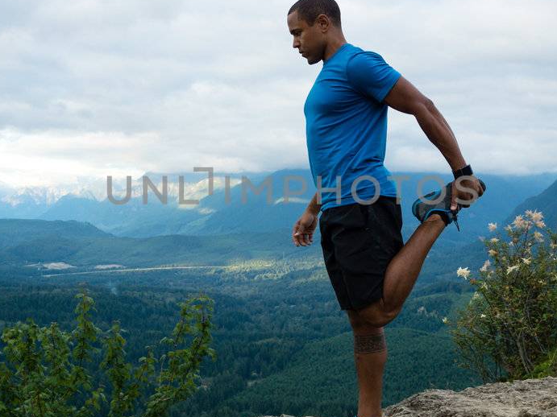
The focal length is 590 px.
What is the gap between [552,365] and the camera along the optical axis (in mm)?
13386

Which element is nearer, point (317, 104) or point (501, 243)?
point (317, 104)

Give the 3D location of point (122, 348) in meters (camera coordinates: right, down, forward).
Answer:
(-2.66, 2.38, 10.27)

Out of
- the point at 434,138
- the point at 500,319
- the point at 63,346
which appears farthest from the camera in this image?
the point at 500,319

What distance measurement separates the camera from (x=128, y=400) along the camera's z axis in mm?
10199

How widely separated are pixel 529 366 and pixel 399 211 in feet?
39.0

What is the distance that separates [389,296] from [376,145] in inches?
46.7

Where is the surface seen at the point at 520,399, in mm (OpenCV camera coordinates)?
(2547, 2004, 6247)

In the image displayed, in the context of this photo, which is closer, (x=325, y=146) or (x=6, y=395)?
(x=325, y=146)

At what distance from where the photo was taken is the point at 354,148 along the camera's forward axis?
4.61m

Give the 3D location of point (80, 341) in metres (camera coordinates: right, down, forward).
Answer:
(-3.25, 2.19, 9.91)

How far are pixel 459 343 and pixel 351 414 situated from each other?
39.5 ft

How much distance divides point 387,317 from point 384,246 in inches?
22.1

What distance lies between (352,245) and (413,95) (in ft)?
4.03

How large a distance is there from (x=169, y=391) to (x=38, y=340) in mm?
2480

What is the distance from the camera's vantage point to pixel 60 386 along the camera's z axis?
9.98 m

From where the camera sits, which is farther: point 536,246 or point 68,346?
point 536,246

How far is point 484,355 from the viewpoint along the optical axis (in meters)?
16.9

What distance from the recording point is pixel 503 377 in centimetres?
1588

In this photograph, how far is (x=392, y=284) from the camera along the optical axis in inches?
176

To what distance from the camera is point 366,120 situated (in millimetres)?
4640

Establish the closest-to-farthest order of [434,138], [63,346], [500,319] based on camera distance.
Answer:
[434,138] < [63,346] < [500,319]

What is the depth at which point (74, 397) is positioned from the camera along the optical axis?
10.8 meters
